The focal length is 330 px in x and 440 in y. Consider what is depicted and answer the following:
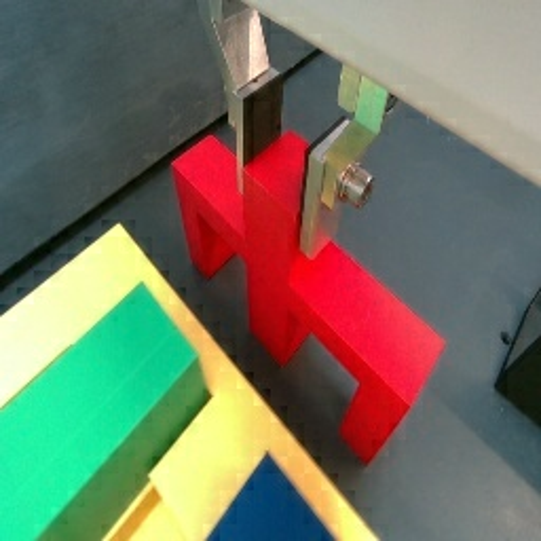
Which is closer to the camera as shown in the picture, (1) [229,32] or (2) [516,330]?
(1) [229,32]

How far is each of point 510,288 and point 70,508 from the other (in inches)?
10.82

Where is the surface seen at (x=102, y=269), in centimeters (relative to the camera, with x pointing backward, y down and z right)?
(-17.3, -0.1, -8.5)

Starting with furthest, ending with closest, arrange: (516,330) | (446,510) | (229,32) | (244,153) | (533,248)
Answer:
1. (533,248)
2. (516,330)
3. (446,510)
4. (244,153)
5. (229,32)

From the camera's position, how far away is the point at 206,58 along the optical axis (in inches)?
12.18

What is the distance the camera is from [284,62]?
0.359 metres

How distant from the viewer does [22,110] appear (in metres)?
0.234

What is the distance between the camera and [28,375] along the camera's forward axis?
5.74 inches

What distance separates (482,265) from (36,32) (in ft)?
1.151

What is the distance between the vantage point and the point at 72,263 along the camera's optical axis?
0.175 meters

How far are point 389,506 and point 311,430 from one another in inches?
1.90

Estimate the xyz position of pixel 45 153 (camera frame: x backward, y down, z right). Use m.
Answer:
(-0.241, -0.066, -0.161)

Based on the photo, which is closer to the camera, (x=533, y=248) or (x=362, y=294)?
(x=362, y=294)

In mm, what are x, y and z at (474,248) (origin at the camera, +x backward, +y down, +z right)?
(-252, -14, 161)

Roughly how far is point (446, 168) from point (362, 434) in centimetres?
21.5

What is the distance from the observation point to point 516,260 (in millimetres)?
246

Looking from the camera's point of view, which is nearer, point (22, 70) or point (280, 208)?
point (280, 208)

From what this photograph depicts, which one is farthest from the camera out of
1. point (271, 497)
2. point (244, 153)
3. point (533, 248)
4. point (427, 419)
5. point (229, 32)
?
point (533, 248)

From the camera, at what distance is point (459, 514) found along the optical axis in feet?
0.550

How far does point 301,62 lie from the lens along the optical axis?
0.385 metres

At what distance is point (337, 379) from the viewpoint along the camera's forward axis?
7.97 inches

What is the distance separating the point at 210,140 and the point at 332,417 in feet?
0.491

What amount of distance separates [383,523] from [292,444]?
74 mm
